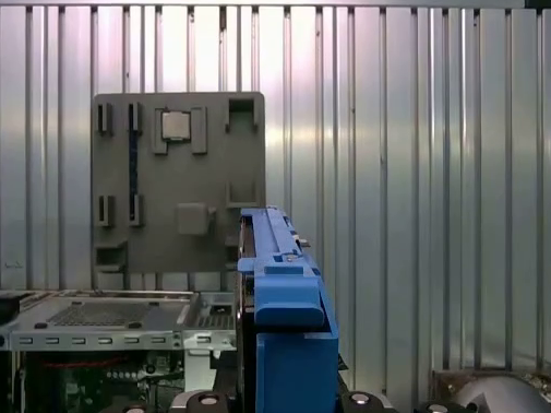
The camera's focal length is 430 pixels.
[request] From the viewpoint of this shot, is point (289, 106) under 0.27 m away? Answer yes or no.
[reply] No
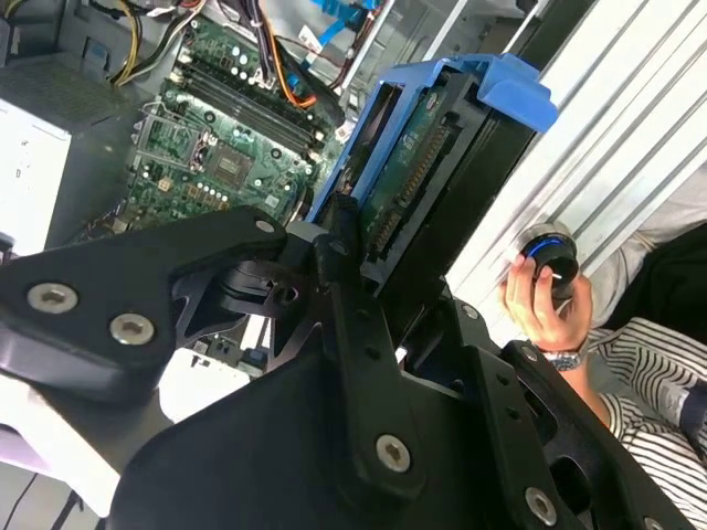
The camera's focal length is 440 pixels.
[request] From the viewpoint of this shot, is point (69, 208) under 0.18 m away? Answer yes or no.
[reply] No
